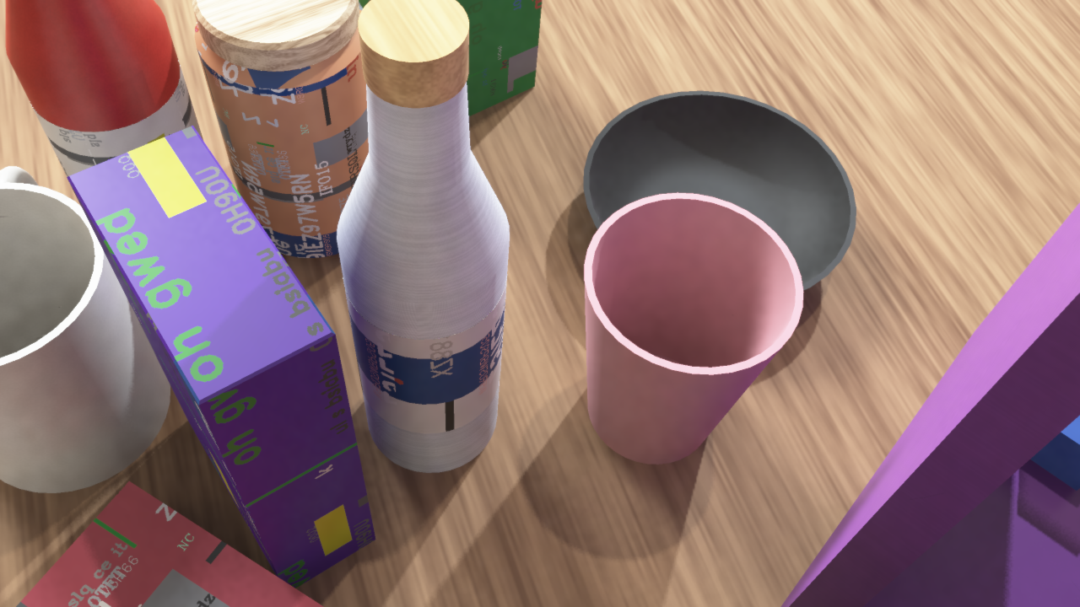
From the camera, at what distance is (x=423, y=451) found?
42.9 centimetres

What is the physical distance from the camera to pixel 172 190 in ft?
1.02

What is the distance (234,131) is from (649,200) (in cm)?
18.2

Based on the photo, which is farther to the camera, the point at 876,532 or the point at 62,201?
the point at 62,201

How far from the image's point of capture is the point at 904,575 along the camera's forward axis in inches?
16.47

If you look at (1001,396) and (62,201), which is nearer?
(1001,396)

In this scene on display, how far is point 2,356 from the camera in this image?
457mm

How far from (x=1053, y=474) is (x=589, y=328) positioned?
227 millimetres

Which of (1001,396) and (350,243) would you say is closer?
(1001,396)

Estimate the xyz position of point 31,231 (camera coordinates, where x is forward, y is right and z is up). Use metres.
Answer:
(0.412, -0.209, 0.030)

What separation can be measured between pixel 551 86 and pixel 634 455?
0.24m

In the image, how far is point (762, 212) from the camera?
0.54m

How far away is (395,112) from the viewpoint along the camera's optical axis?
11.07 inches

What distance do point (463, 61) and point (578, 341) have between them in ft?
0.77

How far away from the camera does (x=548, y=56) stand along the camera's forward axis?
1.969ft

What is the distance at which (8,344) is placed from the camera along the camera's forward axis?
0.46m

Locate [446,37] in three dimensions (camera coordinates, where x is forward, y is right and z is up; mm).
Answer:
(270, -25, 72)
